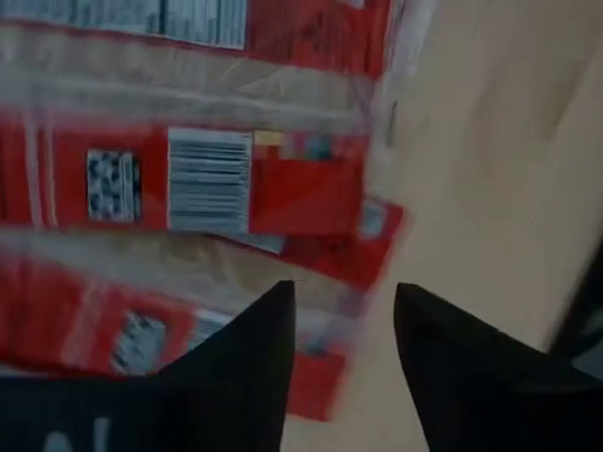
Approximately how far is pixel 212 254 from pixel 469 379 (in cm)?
12.2

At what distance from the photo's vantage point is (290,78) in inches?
5.91

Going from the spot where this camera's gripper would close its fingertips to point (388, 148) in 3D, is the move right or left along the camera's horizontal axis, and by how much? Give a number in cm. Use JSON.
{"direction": "right", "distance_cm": 2.8}

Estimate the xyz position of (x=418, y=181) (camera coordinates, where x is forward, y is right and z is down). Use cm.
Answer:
(19.8, 5.8, -2.2)

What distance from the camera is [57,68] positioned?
13.1 cm

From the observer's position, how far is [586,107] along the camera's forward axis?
8.47 inches

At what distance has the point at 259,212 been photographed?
0.159 metres

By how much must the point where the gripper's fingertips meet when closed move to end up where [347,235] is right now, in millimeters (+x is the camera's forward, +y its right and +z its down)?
(68, 7, -16)

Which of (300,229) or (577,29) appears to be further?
(577,29)

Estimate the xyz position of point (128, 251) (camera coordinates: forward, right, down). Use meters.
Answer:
(0.161, -0.068, 0.010)

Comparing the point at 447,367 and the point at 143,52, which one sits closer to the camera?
the point at 447,367

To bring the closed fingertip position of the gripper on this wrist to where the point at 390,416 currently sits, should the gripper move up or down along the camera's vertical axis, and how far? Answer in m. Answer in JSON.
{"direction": "down", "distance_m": 0.082}

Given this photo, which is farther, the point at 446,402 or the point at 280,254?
the point at 280,254

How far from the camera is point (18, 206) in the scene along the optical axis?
138 mm

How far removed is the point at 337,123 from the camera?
158 mm

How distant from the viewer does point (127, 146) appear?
140 mm

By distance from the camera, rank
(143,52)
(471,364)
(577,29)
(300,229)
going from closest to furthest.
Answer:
(471,364) < (143,52) < (300,229) < (577,29)

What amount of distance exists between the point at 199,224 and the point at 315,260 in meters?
0.055

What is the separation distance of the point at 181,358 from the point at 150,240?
0.352 ft

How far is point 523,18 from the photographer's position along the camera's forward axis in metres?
0.198

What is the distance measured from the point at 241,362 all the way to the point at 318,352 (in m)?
0.136

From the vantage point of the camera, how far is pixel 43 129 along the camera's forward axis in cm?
13.3

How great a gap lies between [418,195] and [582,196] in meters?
0.103

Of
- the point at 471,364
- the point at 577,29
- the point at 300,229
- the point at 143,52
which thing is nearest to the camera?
the point at 471,364

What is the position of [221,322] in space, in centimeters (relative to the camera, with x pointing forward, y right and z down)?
(17.4, -3.4, 4.1)

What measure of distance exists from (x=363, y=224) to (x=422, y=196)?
3.8cm

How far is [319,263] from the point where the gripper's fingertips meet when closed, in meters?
0.074
